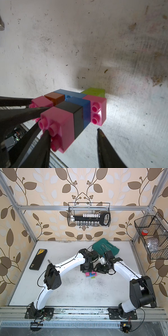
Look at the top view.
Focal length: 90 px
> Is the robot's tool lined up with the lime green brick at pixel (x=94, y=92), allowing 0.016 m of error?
No
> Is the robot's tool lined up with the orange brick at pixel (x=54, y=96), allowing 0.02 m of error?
No
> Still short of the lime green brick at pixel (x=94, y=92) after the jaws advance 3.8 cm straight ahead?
Yes
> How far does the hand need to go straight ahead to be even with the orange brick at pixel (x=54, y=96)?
2.8 in
